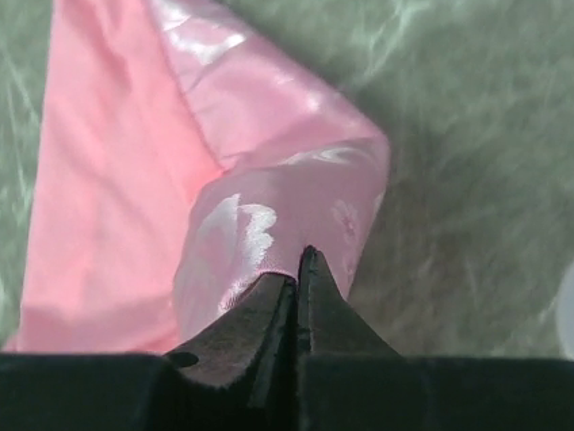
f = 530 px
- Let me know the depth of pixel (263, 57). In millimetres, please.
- Roughly 335 mm from the viewpoint.
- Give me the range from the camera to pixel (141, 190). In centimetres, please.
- 38.6 cm or so.
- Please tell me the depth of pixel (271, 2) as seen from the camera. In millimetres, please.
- 356 mm or so.
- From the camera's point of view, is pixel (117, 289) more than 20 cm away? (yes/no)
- yes
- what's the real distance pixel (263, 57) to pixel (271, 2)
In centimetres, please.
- Around 4.9 cm, point to point.
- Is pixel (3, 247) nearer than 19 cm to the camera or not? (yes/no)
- no
